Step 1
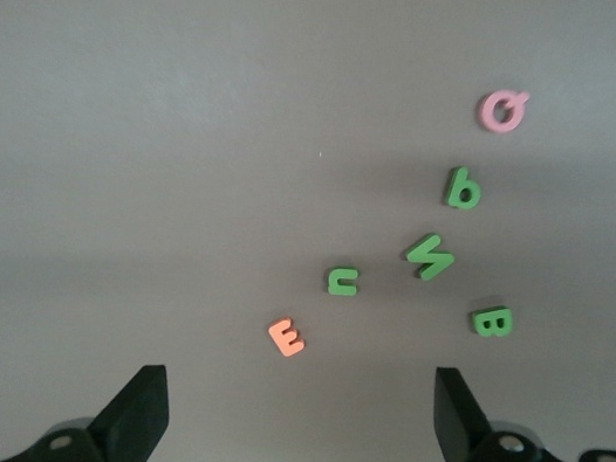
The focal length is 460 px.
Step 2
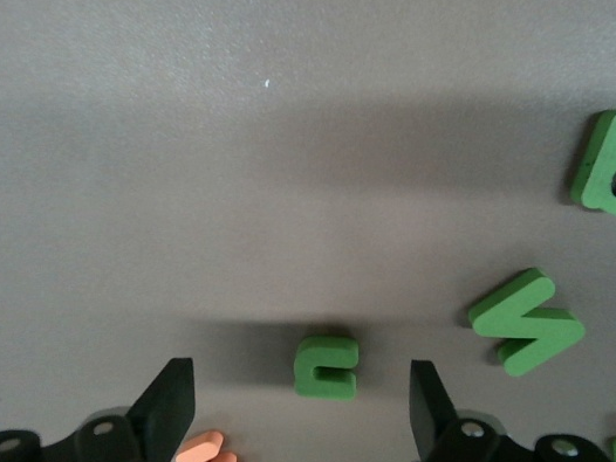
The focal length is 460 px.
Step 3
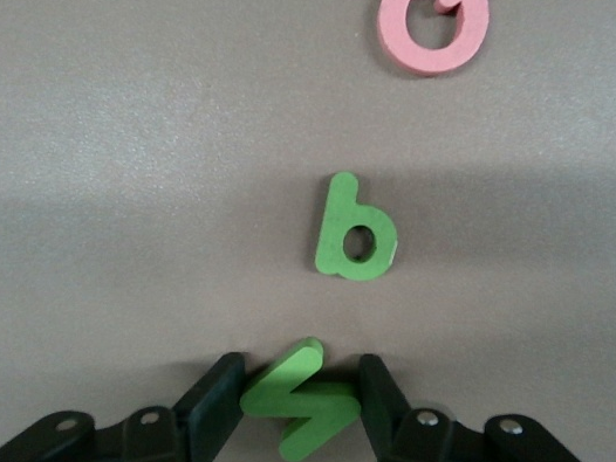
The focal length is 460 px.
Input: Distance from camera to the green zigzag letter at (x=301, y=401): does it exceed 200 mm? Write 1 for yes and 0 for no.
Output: 0
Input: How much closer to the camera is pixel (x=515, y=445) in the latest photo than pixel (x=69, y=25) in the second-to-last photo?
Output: 55 mm
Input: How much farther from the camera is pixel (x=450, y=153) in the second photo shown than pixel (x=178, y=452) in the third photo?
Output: 55 mm
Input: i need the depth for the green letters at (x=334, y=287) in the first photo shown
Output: 387 mm
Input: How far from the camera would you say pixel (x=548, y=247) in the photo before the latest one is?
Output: 159 mm
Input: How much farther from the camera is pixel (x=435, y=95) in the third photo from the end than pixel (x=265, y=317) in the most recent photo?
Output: 204 mm
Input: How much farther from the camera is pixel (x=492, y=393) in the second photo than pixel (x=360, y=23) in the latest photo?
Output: 35 mm
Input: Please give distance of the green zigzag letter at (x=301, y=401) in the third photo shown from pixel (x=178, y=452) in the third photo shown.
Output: 55 mm
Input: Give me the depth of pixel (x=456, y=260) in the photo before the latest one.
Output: 164 mm
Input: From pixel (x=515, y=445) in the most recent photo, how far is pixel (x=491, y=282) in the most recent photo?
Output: 59 mm
